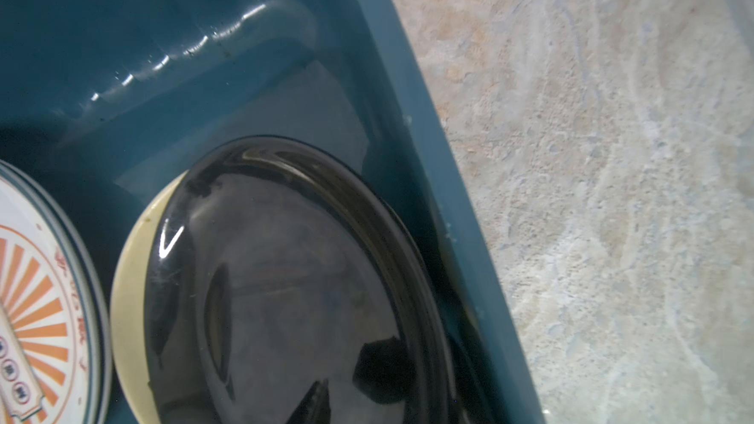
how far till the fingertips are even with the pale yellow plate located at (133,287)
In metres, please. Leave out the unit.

0.046

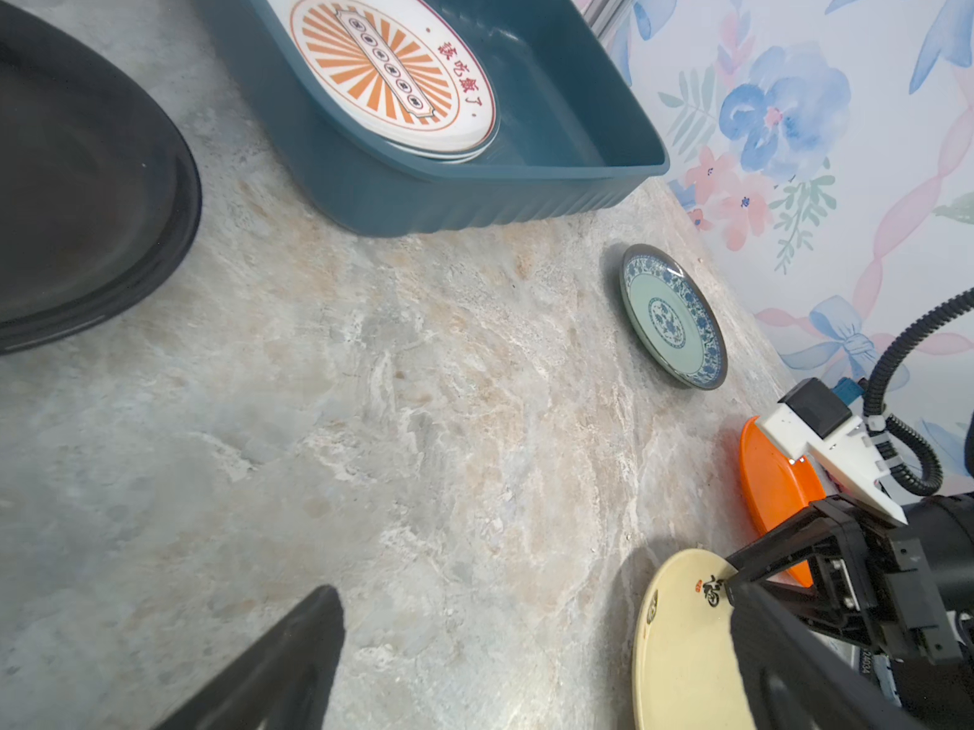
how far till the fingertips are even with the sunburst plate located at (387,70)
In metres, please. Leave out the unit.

0.277

